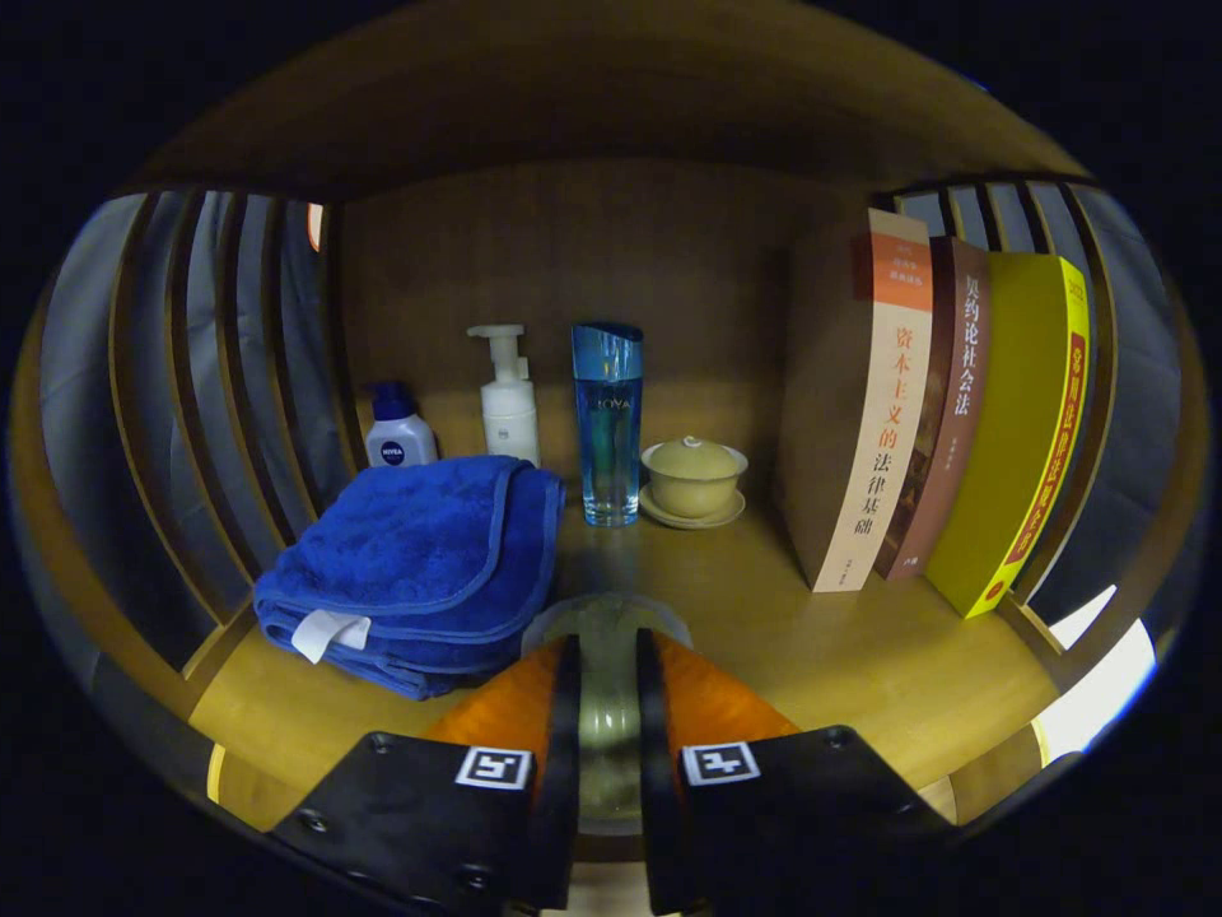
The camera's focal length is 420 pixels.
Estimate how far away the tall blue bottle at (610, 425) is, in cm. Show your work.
Real size ≈ 4.9 cm
Edge pixels: (577, 425), (639, 425)
Size in pixels = 639 − 577 = 62 px
Depth = focal length × real size / size in pixels = 420 × 4.9 / 62 = 33.2 cm
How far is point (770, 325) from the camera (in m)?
0.343
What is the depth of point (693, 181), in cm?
28.5
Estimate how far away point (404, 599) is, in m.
0.185
